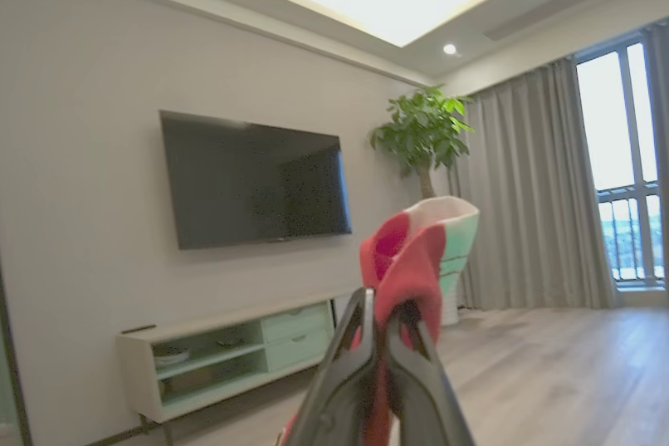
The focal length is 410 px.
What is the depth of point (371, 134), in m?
3.269
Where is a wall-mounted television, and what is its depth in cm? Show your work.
Position in the image: (251, 178)
Edges: (250, 124), (262, 241)
Size in the image = √((262 - 250)² + (241 - 124)²) = 118 px
Actual size ≈ 70.5 cm
Depth = focal length × actual size / size in the image = 410 × 70.5 / 118 = 245.0 cm
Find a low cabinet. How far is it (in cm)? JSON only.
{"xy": [219, 350], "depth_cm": 206.6}
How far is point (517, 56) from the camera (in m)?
3.498
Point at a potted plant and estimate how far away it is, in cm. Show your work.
Position in the image: (422, 129)
Edges: (397, 167), (452, 96)
Size in the image = √((452 - 397)² + (167 - 96)²) = 90 px
Actual size ≈ 70.9 cm
Depth = focal length × actual size / size in the image = 410 × 70.9 / 90 = 323.0 cm
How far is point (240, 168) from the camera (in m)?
2.360
